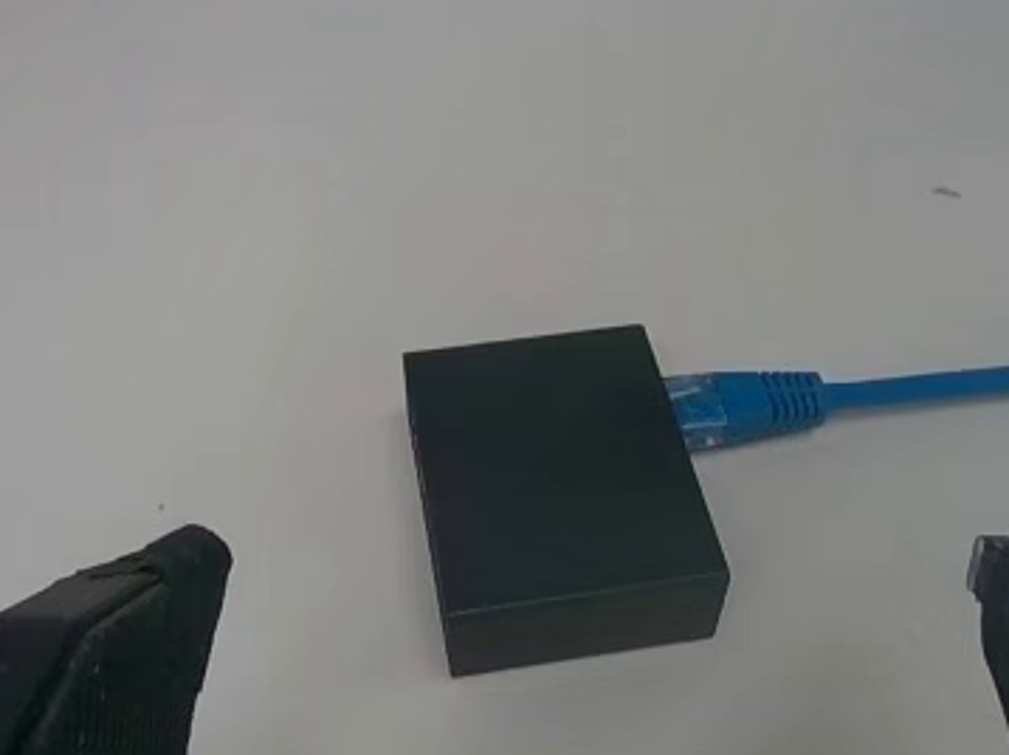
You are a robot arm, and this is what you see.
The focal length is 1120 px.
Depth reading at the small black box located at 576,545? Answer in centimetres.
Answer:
17.0 cm
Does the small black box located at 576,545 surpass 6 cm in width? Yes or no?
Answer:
no
